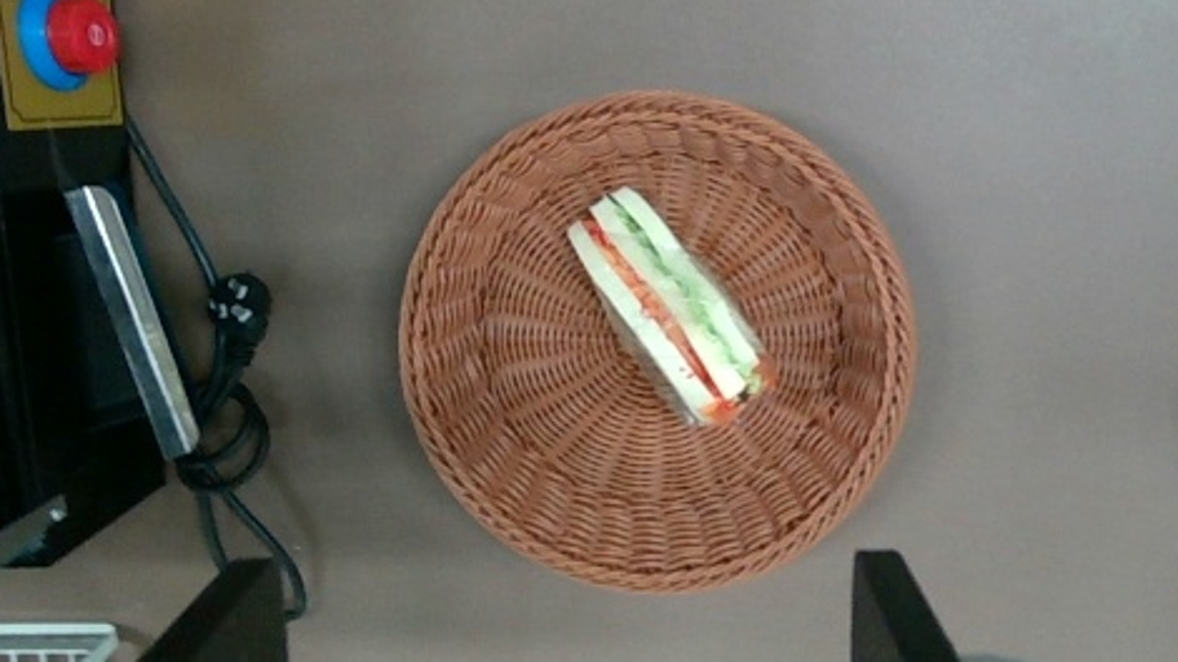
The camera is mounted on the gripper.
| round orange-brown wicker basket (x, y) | (x=502, y=452) |
